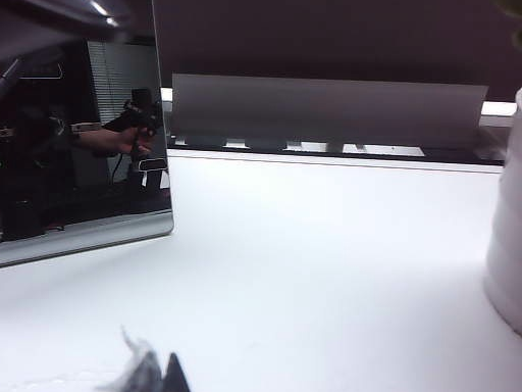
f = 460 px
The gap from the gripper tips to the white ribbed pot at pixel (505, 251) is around 10.7 in.
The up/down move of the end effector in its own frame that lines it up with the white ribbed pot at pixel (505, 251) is 3.7 in down.
